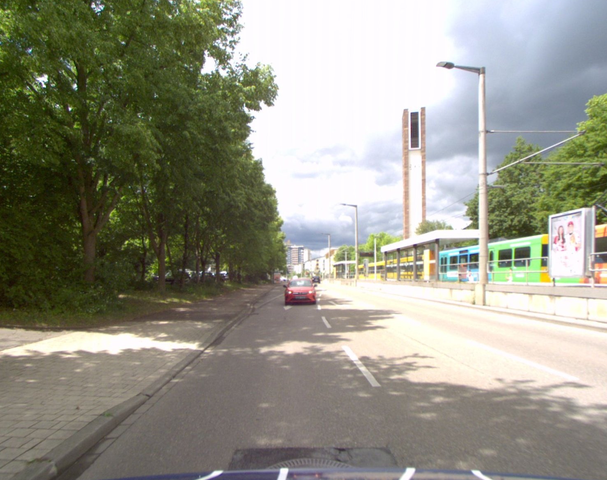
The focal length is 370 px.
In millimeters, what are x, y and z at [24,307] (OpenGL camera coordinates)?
(-8413, -2019, -10628)

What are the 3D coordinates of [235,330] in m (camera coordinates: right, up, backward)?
(-2.23, -2.92, -11.58)

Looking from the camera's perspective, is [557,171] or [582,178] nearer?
[582,178]

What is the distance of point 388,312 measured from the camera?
15.4 m

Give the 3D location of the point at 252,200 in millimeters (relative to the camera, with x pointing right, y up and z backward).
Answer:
(-2645, 1902, -19133)

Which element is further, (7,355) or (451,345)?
(451,345)

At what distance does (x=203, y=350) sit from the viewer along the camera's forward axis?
8.30 meters

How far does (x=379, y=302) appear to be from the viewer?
20.3 meters

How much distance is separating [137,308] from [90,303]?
3862 millimetres

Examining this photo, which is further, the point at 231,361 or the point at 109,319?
the point at 109,319

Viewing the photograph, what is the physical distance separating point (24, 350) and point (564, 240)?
13839 millimetres

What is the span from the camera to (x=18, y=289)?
10.1m

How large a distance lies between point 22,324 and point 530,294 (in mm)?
14725

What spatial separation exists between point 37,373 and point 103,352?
5.83ft

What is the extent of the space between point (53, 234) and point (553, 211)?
28712mm

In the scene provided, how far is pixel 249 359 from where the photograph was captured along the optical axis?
290 inches

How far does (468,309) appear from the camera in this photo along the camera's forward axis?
594 inches

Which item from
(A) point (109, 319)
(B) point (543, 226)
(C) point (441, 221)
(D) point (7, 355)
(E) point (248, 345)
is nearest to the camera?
(D) point (7, 355)

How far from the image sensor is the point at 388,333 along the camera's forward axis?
10136 mm

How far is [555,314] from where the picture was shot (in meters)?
11.1

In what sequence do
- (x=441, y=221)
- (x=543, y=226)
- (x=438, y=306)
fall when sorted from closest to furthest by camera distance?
(x=438, y=306) < (x=543, y=226) < (x=441, y=221)

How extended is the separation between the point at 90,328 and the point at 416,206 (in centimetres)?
7585

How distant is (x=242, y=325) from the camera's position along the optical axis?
41.7 feet
